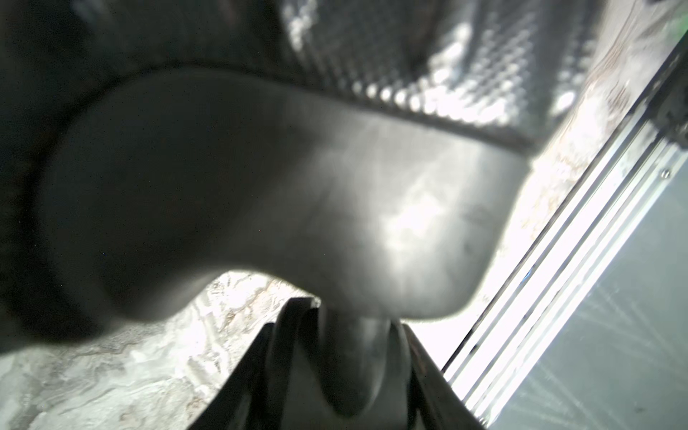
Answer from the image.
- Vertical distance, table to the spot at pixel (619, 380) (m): 0.000
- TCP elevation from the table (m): 0.161
